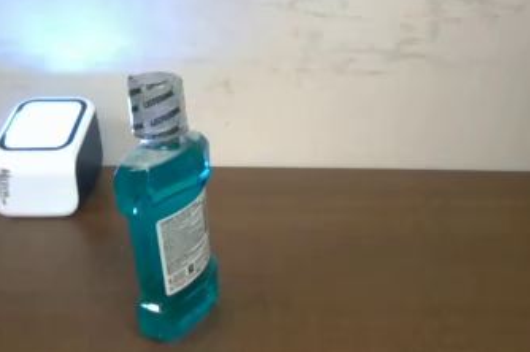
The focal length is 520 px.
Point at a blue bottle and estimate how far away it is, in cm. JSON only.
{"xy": [162, 173], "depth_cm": 30.1}
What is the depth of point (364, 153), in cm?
62.3
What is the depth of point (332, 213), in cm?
53.0
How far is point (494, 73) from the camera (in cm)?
57.0
